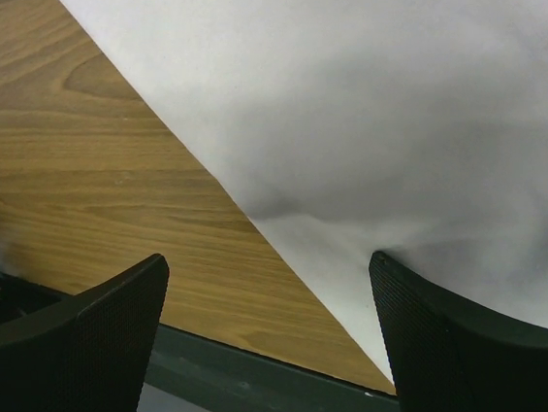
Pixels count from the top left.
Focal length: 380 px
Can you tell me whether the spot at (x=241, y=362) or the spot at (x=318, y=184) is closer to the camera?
The spot at (x=318, y=184) is in front.
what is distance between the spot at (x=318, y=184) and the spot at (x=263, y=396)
It comes to 21.5 cm.
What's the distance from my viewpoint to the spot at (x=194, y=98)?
I'd estimate 14.3 cm.
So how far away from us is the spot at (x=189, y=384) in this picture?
Maybe 34.8 cm.
